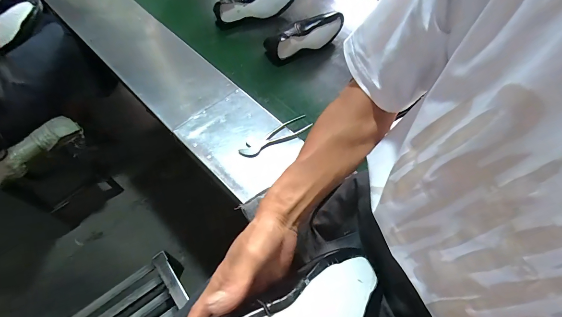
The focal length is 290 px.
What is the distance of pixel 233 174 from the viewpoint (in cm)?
65.9

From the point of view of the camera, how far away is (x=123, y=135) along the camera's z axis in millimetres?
1308

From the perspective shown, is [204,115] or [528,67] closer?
[528,67]

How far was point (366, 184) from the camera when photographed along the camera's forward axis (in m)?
0.448

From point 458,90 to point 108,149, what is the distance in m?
1.398

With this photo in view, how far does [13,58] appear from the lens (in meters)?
0.851

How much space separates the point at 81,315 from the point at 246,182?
0.749 meters

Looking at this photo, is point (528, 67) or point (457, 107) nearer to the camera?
point (528, 67)

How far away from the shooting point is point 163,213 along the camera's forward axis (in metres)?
1.332

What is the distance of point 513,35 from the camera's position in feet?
0.669

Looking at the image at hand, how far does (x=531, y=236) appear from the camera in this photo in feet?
0.659

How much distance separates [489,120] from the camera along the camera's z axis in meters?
0.221

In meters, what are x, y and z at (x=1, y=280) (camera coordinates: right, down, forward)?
(-1.093, 0.477, 1.141)

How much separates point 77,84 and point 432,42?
3.880 ft

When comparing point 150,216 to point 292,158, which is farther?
point 150,216

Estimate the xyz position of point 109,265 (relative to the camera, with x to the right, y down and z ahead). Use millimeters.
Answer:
(-750, 467, 1273)

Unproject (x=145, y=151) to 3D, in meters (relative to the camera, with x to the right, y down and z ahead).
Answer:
(-0.659, -0.035, 1.411)

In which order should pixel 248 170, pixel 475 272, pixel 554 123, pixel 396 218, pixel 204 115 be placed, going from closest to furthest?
pixel 554 123
pixel 475 272
pixel 396 218
pixel 248 170
pixel 204 115

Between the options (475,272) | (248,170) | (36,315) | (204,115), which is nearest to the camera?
(475,272)

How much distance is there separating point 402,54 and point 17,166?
1.135 m

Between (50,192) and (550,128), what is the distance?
4.929 ft

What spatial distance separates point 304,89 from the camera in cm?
87.4

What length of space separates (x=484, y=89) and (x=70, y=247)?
1.543 metres
